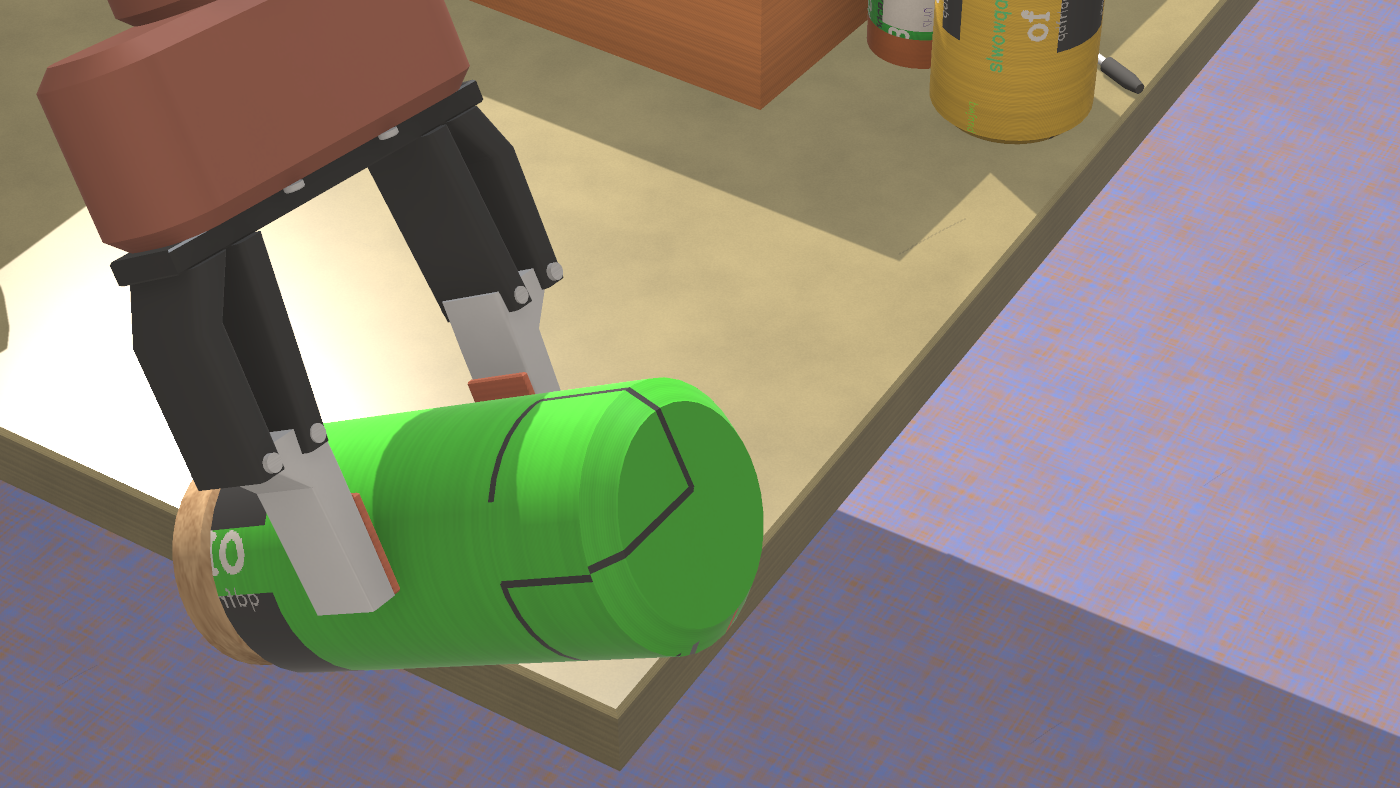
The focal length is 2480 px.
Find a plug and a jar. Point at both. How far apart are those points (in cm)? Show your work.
Plug: at (1120, 74), depth ≈ 109.4 cm
Jar: at (502, 537), depth ≈ 55.7 cm
Gap in the image plane ≈ 28.7 cm
Depth gap = 109.4 - 55.7 = 53.7 cm
Straight-line distance = √(gap in the image plane² + depth gap²) = √(28.7² + 53.7²) = 60.9 cm
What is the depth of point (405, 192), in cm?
61.4
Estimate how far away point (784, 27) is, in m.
1.077
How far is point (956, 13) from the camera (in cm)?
103.3
